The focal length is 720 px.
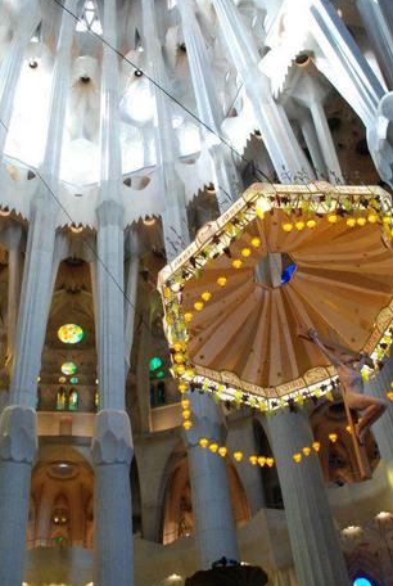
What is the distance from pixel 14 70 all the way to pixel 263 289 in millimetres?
11100

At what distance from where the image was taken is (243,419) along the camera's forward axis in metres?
18.9

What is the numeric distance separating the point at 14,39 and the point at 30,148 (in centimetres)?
300

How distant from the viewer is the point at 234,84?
18751 mm

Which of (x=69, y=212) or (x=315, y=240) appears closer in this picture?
(x=315, y=240)

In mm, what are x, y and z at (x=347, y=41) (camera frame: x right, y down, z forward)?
(2559, -4256, 12043)

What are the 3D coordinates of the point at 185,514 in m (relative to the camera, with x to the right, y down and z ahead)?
(-0.30, 5.92, 19.65)

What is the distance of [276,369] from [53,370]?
12.0 metres

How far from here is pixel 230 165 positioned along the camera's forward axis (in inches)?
648

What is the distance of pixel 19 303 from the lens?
1548cm

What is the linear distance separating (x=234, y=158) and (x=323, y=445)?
318 inches

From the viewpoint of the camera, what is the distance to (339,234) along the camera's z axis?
9674mm

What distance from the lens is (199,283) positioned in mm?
9985

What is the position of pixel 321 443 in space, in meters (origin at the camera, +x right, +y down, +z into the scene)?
(3.30, 3.97, 19.39)

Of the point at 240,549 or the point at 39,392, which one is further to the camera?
the point at 39,392

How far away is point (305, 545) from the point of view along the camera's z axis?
1173 centimetres

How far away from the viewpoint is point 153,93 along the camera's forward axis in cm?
2001

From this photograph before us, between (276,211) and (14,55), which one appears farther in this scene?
(14,55)

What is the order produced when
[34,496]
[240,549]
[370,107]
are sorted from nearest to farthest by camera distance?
1. [370,107]
2. [240,549]
3. [34,496]

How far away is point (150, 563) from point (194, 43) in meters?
12.7

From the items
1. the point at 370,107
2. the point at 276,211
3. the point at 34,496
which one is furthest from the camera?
the point at 34,496

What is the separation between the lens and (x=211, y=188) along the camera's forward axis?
1784cm

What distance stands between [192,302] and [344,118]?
28.7 feet
